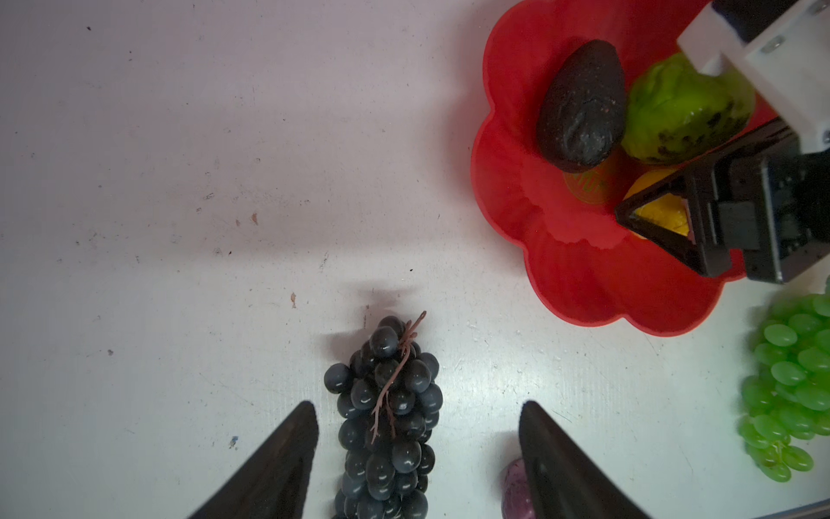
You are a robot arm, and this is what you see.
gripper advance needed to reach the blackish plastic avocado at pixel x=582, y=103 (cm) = 15.4
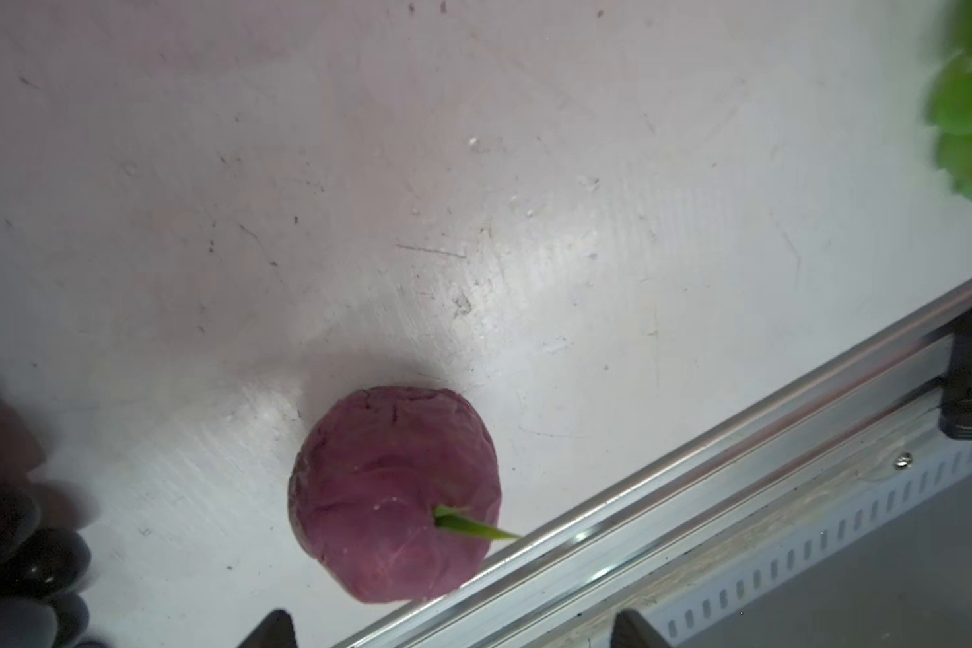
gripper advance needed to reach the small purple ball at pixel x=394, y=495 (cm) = 1.9
